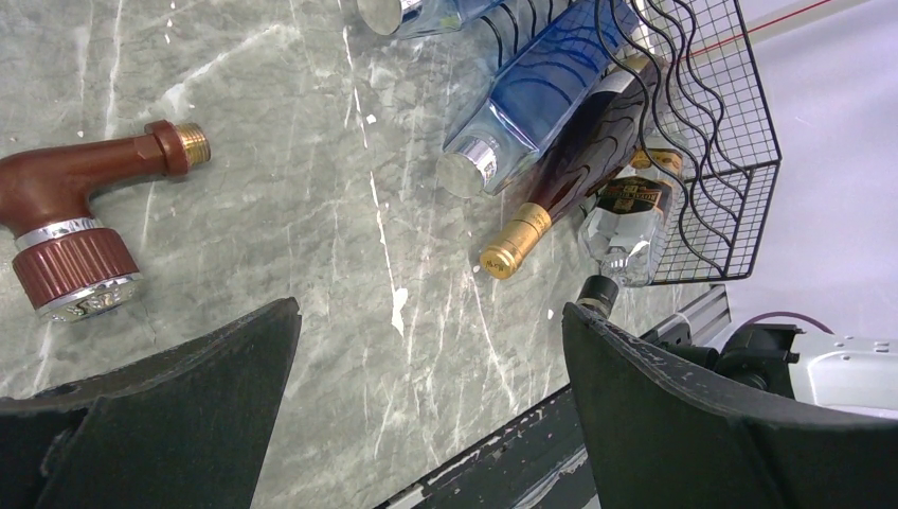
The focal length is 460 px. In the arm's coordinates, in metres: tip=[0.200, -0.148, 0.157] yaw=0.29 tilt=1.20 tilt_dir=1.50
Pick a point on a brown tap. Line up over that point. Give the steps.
Brown tap: pixel (73, 262)
Going straight down, the gripper lands at: (260, 319)
Error right in the picture ≈ -0.088 m
Error up in the picture ≈ 0.018 m
Picture right, in the arm's axes = (cos(yaw), sin(yaw)) = (cos(0.29), sin(0.29)) = (0.958, 0.286)
Picture up, in the arm's axes = (-sin(yaw), cos(yaw)) = (-0.286, 0.958)
Move = error right × picture right + error up × picture up = -0.088 × (0.958, 0.286) + 0.018 × (-0.286, 0.958) = (-0.089, -0.008) m
Target = tip + move = (0.200, -0.148) + (-0.089, -0.008) = (0.111, -0.156) m
Distance to move = √((-0.089)² + (-0.008)²) = 0.089 m
Lined up before the move (within 0.02 m)? 0.089 ≥ 0.02, so no
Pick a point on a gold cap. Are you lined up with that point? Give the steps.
Gold cap: pixel (513, 244)
Going straight down, the gripper lands at: (260, 319)
Error right in the picture ≈ 0.162 m
Error up in the picture ≈ 0.059 m
Picture right, in the arm's axes = (cos(yaw), sin(yaw)) = (cos(0.29), sin(0.29)) = (0.958, 0.286)
Picture up, in the arm's axes = (-sin(yaw), cos(yaw)) = (-0.286, 0.958)
Move = error right × picture right + error up × picture up = 0.162 × (0.958, 0.286) + 0.059 × (-0.286, 0.958) = (0.138, 0.103) m
Target = tip + move = (0.200, -0.148) + (0.138, 0.103) = (0.338, -0.045) m
Distance to move = √(0.138² + 0.103²) = 0.172 m
Lined up (within 0.02 m)? 0.172 ≥ 0.02, so no
